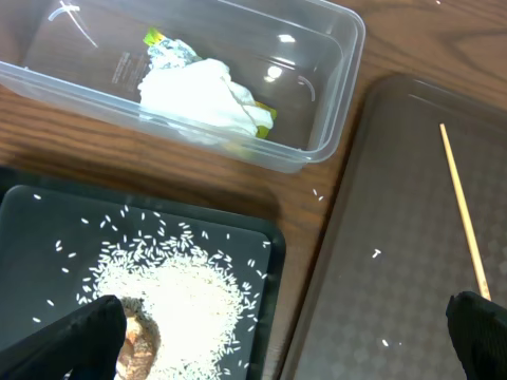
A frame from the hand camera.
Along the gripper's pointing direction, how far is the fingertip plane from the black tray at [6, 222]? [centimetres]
19.2
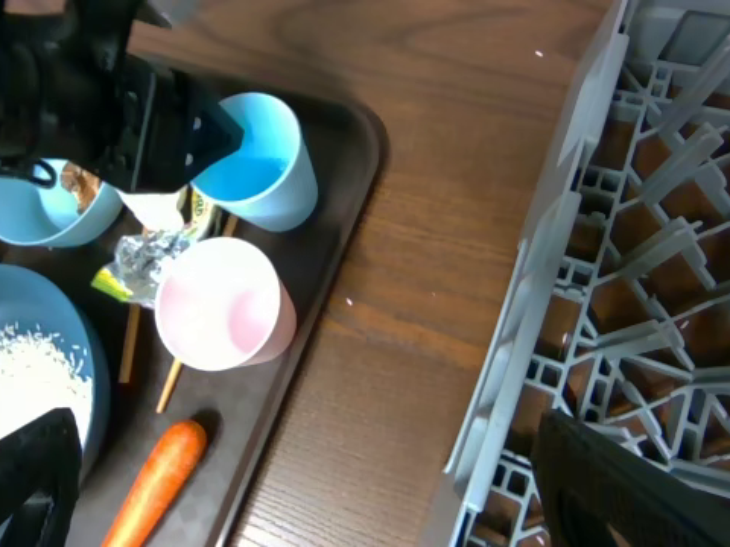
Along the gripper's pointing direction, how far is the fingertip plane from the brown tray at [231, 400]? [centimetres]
21.1
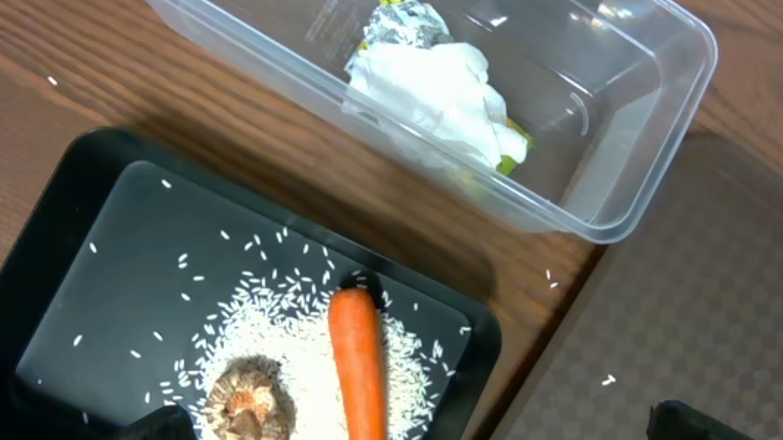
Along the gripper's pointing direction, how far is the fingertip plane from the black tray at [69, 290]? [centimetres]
18.5
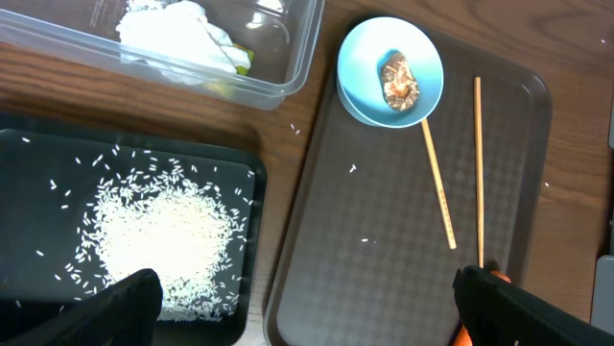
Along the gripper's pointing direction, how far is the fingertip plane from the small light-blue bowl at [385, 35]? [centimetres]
32.4
